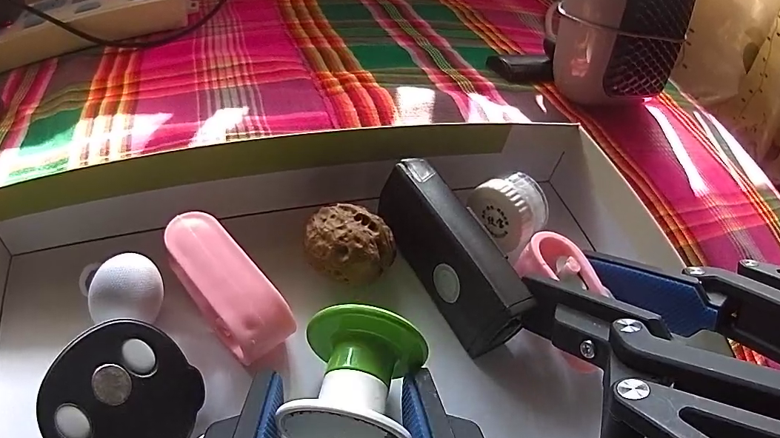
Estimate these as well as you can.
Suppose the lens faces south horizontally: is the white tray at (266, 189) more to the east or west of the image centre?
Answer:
east
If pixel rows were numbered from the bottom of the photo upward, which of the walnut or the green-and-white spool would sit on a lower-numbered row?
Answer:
the green-and-white spool
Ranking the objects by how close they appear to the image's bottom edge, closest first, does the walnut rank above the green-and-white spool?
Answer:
no
